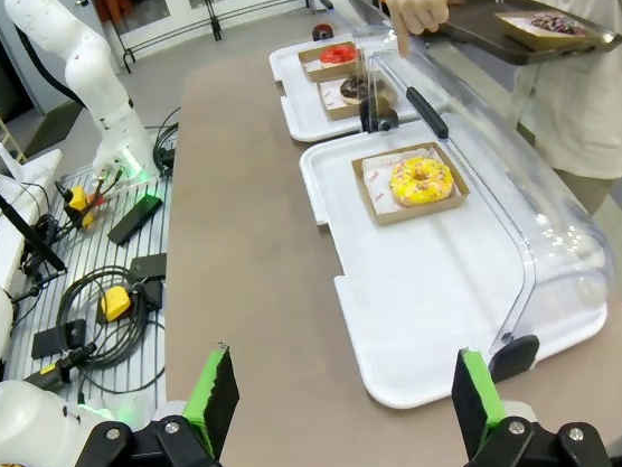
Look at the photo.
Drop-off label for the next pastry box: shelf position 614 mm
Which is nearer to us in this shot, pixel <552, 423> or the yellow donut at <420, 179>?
Pixel <552, 423>.
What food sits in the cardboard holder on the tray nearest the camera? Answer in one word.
Donut
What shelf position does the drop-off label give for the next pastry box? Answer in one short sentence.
The label gives a shelf position of 614 mm.
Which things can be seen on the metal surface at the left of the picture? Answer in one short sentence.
There is a white robot arm, black cables, black boxes and some yellow parts.
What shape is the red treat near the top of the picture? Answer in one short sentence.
It is shaped like a ring.
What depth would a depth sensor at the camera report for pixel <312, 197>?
0.610 m.
